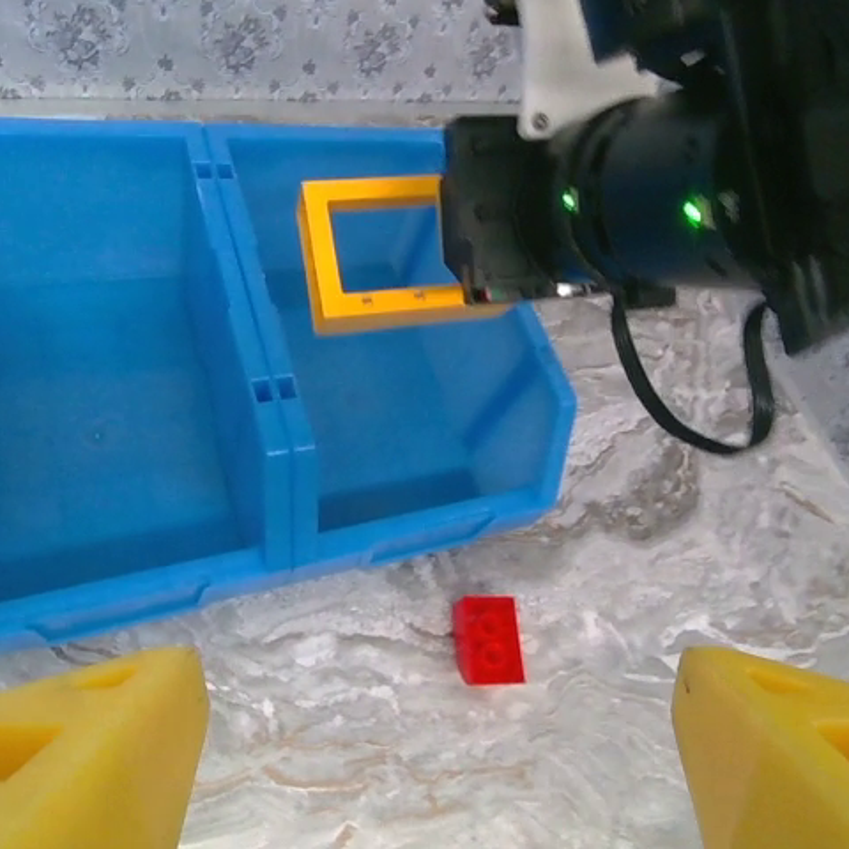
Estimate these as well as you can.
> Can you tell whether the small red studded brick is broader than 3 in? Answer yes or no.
No.
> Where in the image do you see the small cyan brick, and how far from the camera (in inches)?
I can't see the small cyan brick here.
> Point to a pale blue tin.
I don't see a pale blue tin.
